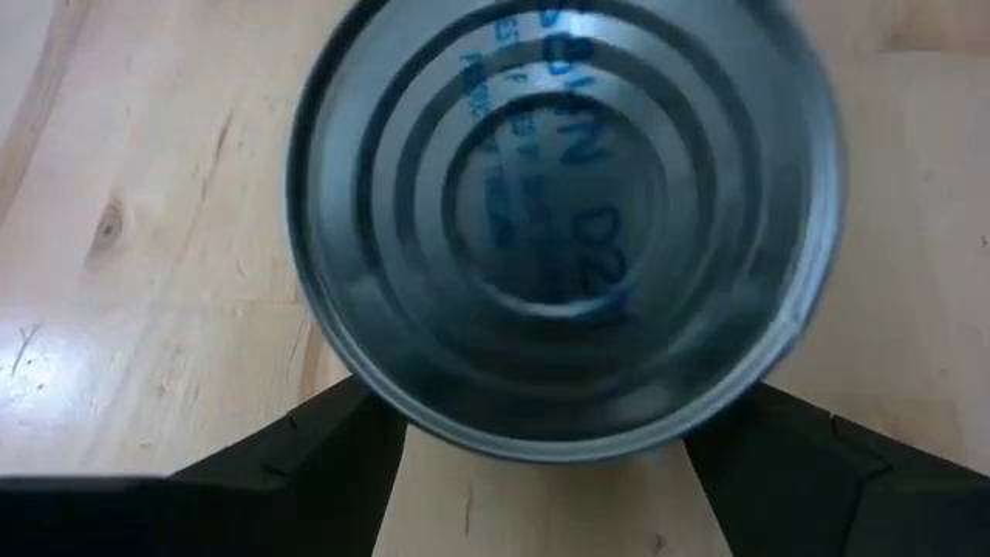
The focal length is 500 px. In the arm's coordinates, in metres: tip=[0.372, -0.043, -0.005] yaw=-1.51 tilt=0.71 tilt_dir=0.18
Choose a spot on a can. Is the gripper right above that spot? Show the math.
Can: at (565, 217)
Going straight down, the gripper lands at: (545, 370)
Gap right in the picture ≈ 0.004 m
Gap up in the picture ≈ 0.016 m
Picture right, in the arm's axes = (cos(yaw), sin(yaw)) = (cos(-1.51), sin(-1.51)) = (0.061, -0.998)
Picture up, in the arm's axes = (-sin(yaw), cos(yaw)) = (0.998, 0.061)
Move = gap right · picture right + gap up · picture up = 0.004 · (0.061, -0.998) + 0.016 · (0.998, 0.061) = (0.016, -0.003) m
New position = tip + move = (0.372, -0.043) + (0.016, -0.003) = (0.388, -0.046) m
Distance to move = √(0.016² + (-0.003)²) = 0.016 m
Lined up (within 0.02 m)? 0.016 < 0.02, so yes
